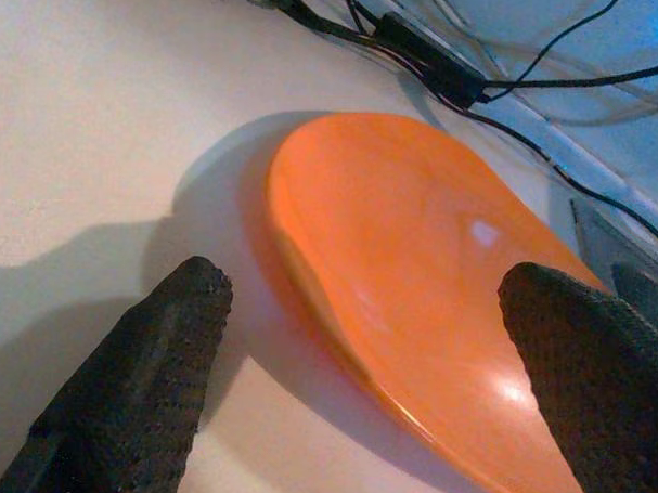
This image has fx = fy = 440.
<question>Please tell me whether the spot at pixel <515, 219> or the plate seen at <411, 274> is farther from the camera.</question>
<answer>The farther one is the spot at pixel <515, 219>.</answer>
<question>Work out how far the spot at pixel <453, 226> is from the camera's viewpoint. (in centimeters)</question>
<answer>About 23.3cm.</answer>
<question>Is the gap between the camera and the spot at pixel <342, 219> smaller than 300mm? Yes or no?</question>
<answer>yes</answer>
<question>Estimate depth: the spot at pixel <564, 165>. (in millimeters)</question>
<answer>The camera is 499mm from the spot at pixel <564, 165>.</answer>
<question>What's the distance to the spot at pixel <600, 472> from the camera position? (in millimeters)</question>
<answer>Depth: 67mm.</answer>
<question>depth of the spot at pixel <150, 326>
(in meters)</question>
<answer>Close to 0.069m.</answer>
